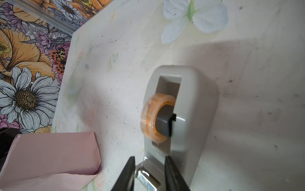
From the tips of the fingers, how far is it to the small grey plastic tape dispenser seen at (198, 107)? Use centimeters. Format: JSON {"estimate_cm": 6.1}
